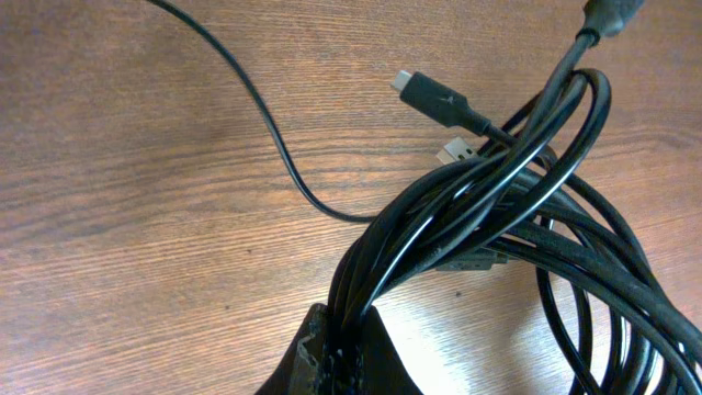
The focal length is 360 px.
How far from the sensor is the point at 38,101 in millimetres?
171

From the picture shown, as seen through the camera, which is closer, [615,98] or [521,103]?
[521,103]

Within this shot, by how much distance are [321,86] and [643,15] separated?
0.350m

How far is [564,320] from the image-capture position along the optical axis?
1.000 feet

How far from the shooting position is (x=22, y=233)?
16.8 centimetres

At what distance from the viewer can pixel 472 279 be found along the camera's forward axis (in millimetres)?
268

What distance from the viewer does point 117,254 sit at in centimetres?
18.3

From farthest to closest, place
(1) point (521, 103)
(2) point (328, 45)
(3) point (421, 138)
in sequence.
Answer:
(1) point (521, 103) → (3) point (421, 138) → (2) point (328, 45)

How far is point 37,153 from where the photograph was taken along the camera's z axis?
171 millimetres

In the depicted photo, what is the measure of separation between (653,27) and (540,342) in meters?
0.333

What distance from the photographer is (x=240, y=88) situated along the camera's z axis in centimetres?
20.6

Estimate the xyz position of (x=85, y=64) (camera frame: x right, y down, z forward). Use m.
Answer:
(-0.135, -0.068, 0.178)

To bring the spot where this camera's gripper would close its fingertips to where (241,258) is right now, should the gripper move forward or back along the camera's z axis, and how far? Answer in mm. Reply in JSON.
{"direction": "forward", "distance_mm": 111}

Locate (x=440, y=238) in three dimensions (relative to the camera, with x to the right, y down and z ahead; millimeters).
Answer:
(23, 10, 91)

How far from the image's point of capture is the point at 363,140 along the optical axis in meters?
0.235

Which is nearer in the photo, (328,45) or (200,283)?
(200,283)

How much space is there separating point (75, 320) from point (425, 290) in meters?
0.205

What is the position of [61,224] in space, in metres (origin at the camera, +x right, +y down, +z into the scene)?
(-0.143, 0.013, 0.174)

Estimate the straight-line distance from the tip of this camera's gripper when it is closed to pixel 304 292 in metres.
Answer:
0.130

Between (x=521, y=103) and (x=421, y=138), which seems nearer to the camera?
(x=421, y=138)

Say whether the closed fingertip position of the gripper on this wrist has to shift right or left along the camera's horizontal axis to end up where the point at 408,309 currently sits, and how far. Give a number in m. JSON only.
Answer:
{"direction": "right", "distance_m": 0.040}

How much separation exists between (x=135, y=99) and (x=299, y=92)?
90mm

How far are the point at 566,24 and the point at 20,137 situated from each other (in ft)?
1.292

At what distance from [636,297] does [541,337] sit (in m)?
0.229

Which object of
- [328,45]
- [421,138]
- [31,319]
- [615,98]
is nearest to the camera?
[31,319]

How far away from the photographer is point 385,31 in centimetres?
24.2

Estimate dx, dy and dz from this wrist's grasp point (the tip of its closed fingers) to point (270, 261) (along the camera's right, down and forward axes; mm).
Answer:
(-48, 4, 117)
